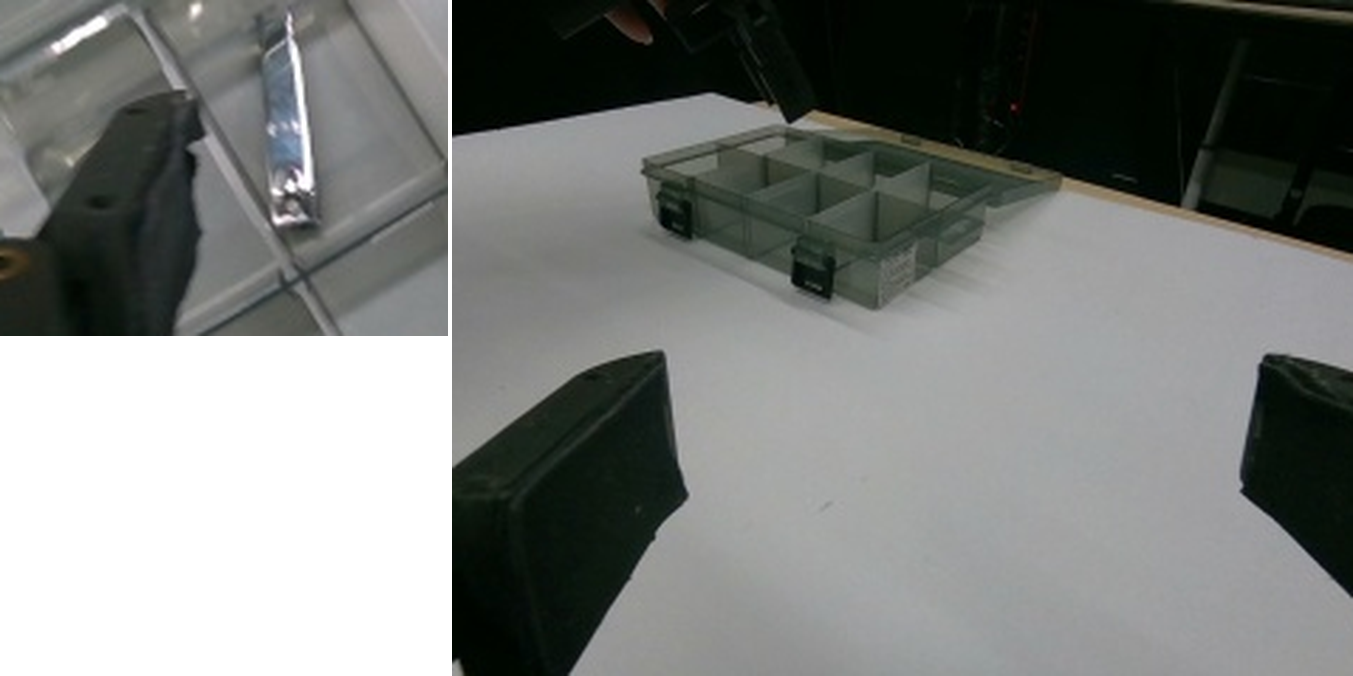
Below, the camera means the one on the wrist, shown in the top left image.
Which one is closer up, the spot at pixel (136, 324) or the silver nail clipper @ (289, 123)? the spot at pixel (136, 324)
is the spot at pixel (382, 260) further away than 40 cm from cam no
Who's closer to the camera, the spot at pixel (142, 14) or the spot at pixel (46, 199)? the spot at pixel (142, 14)
